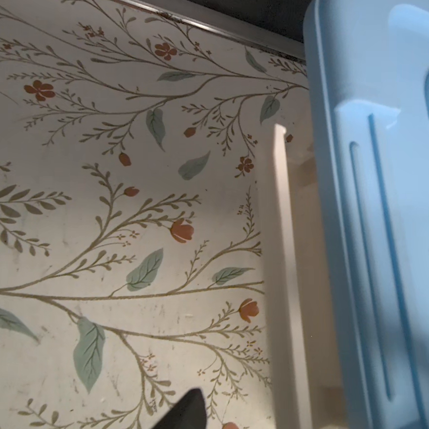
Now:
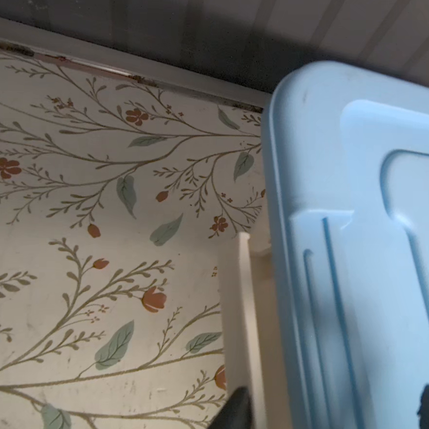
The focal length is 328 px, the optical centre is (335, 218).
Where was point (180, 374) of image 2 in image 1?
[207, 303]
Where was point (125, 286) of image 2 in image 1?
[155, 215]
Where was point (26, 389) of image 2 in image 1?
[63, 301]
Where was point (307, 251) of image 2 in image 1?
[353, 143]
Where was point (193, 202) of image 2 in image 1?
[220, 141]
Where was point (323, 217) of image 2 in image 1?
[369, 114]
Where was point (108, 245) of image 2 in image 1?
[138, 175]
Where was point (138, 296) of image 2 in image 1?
[167, 226]
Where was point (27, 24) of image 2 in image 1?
out of view
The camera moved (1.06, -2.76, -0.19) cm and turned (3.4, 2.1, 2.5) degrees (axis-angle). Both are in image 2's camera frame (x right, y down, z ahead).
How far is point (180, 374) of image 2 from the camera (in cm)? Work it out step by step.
In image 1: (207, 303)
Lens distortion: small, but non-square pixels can throw off triangulation
Depth ≈ 23.1 cm
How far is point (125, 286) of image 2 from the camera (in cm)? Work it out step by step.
In image 1: (155, 215)
Lens distortion: small, but non-square pixels can throw off triangulation
Depth ≈ 23.3 cm
